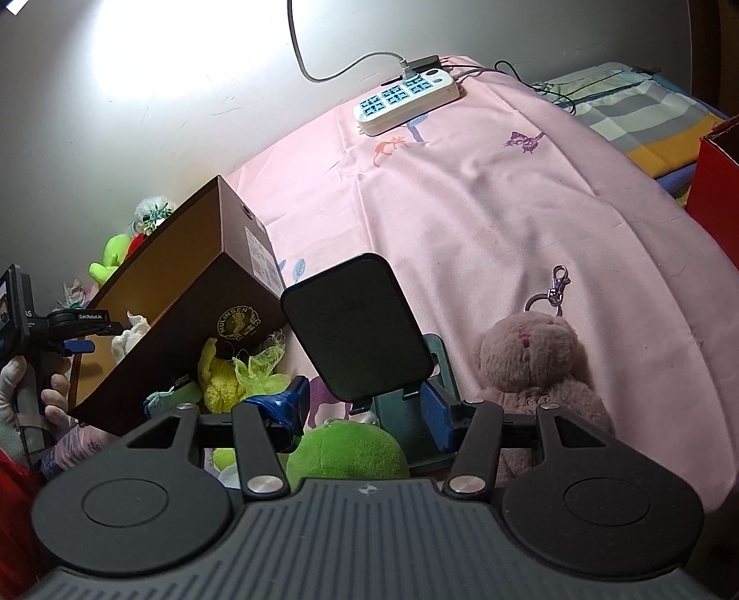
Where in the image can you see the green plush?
(347, 454)

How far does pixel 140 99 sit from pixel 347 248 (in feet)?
1.884

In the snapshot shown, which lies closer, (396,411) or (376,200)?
(396,411)

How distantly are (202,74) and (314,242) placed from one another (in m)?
0.460

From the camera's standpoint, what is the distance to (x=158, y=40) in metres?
0.419

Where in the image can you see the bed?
(508, 207)

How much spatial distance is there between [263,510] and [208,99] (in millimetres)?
733

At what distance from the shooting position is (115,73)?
0.430 meters

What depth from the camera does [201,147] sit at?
0.623m

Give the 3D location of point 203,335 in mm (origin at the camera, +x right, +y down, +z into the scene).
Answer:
(-162, 34, 311)

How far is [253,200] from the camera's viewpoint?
56.1 centimetres

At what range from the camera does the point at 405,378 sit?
0.205 m

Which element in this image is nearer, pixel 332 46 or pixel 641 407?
pixel 641 407

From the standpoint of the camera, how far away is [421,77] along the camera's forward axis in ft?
1.601

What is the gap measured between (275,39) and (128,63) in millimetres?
306

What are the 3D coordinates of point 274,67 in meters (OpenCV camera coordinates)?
(-0.185, -0.455, 0.542)

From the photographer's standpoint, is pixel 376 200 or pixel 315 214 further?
pixel 315 214

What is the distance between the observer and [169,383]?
0.329m

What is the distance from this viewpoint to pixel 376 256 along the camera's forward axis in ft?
0.601
